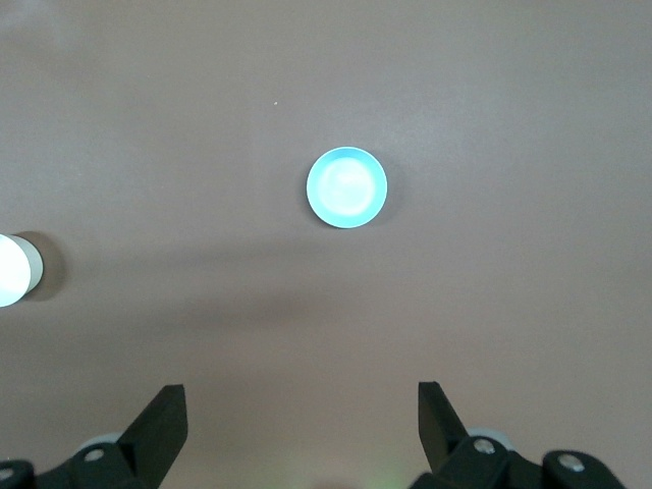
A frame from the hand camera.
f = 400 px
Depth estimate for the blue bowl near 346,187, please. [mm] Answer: 628 mm
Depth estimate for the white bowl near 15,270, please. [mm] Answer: 606 mm
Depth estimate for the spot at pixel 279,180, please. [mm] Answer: 637 mm
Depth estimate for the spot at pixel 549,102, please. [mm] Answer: 608 mm
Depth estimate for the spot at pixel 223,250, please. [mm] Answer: 656 mm
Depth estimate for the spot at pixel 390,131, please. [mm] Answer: 621 mm
